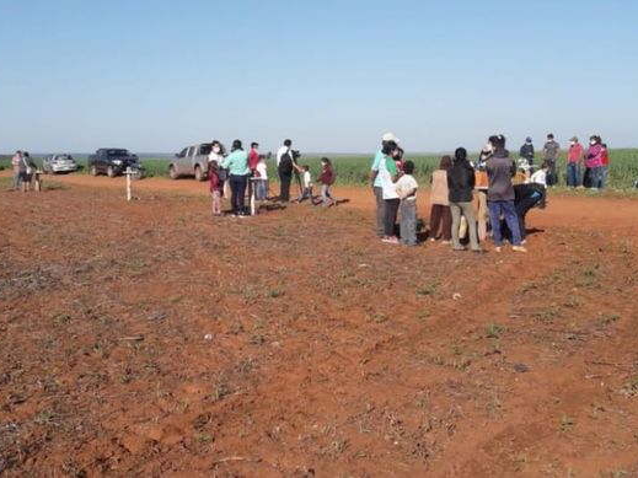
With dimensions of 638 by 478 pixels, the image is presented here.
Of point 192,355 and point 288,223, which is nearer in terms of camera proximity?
point 192,355

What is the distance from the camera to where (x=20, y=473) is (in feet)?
13.9

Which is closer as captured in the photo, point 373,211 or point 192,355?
point 192,355

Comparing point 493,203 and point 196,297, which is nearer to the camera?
point 196,297

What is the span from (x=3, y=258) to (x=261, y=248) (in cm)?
426

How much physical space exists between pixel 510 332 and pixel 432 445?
9.00ft

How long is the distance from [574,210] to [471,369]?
459 inches

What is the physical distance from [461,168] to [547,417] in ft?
21.2

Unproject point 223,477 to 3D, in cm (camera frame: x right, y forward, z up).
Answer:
(-61, 422, -152)

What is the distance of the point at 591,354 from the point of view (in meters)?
6.27

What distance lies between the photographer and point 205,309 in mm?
7887

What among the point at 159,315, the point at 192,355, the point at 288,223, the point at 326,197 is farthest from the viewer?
the point at 326,197

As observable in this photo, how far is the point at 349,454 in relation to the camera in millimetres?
4462

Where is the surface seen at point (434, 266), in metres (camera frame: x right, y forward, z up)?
(1.81, 10.28, -0.42)

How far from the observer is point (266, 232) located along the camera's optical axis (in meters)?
13.7

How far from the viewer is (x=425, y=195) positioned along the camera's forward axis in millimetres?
21607

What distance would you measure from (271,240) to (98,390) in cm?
735

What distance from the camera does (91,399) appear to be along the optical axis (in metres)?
5.33

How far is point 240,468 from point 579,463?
2.20 meters

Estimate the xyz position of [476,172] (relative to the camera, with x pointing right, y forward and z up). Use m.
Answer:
(2.89, 12.04, 1.22)

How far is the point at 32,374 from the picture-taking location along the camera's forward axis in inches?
229

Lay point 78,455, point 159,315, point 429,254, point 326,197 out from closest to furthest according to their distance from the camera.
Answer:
1. point 78,455
2. point 159,315
3. point 429,254
4. point 326,197

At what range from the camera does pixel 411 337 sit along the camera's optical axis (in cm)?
691
